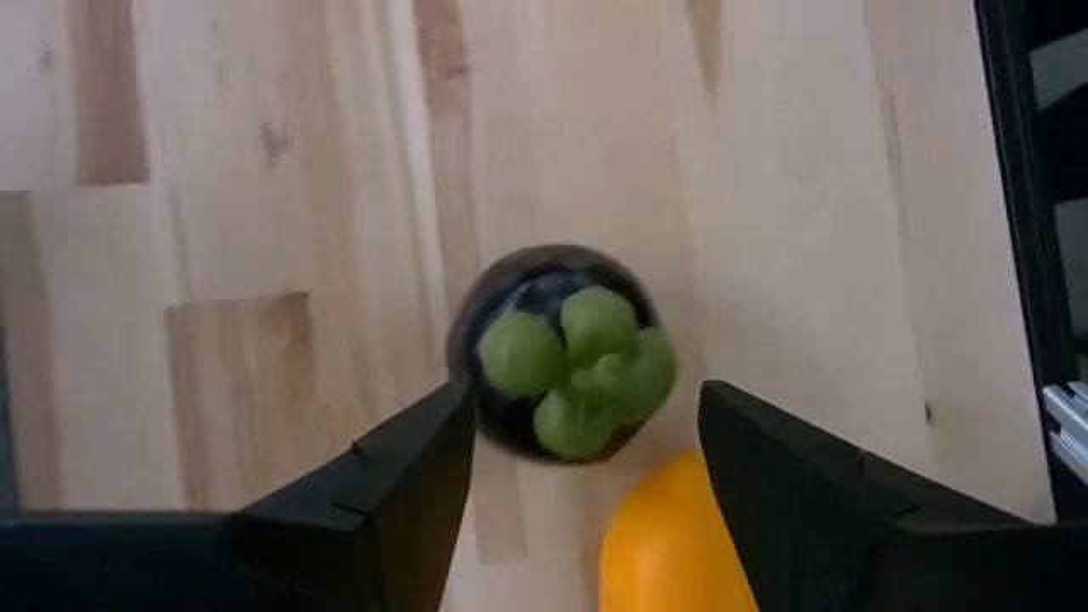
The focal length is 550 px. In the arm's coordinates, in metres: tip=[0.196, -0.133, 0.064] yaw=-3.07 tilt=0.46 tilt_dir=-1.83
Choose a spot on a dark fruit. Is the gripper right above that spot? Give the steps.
Dark fruit: at (560, 349)
Spot straight below the gripper: (582, 400)
Gap right in the image ~ -0.005 m
Gap up in the image ~ 0.011 m
Image right, in the arm's axes = (cos(yaw), sin(yaw)) = (cos(-3.07), sin(-3.07)) = (-0.997, -0.072)
Image up, in the arm's axes = (-sin(yaw), cos(yaw)) = (0.072, -0.997)
Move = gap right * image right + gap up * image up = -0.005 * (-0.997, -0.072) + 0.011 * (0.072, -0.997) = (0.006, -0.011) m
Goal = tip + move = (0.196, -0.133) + (0.006, -0.011) = (0.202, -0.144) m
Distance to move = sqrt(0.006**2 + (-0.011)**2) = 0.013 m
Lined up (within 0.02 m)? 0.013 < 0.02, so yes
